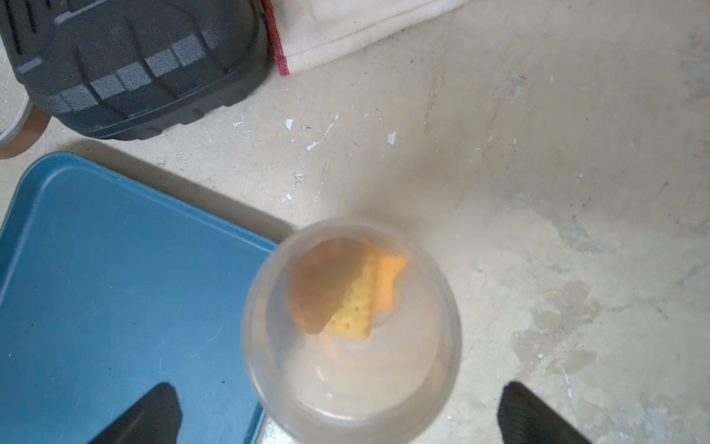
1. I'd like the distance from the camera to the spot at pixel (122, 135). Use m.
0.205
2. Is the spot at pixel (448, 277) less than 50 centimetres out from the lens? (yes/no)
yes
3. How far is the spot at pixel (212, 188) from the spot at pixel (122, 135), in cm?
6.4
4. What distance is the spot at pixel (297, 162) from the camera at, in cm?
22.3
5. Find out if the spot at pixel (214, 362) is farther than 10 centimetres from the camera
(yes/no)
yes
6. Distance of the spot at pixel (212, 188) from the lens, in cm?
22.5
